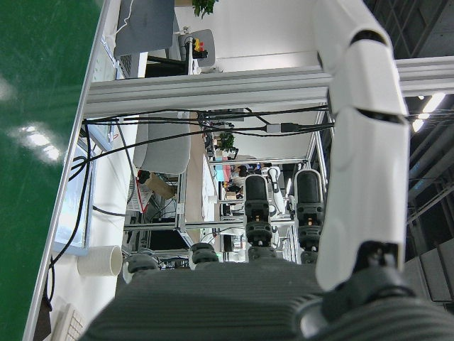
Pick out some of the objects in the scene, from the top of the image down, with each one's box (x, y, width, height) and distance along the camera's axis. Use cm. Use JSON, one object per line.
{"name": "white paper roll", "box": [77, 245, 46, 31], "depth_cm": 89.7}
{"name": "white keyboard", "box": [51, 303, 34, 38], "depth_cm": 81.8}

